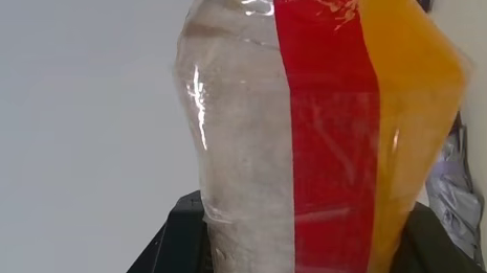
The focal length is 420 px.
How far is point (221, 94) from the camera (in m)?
0.062
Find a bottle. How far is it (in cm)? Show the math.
Pixel: (308, 173)
Opposite edges: (198, 161), (435, 161)
Span in pixels = 435 - 198 = 237 px
Actual span: about 3.9 cm
Depth = focal length * actual span / span in pixels = 420 * 3.9 / 237 = 6.9 cm
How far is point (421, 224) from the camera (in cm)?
7.2
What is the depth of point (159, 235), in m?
0.074
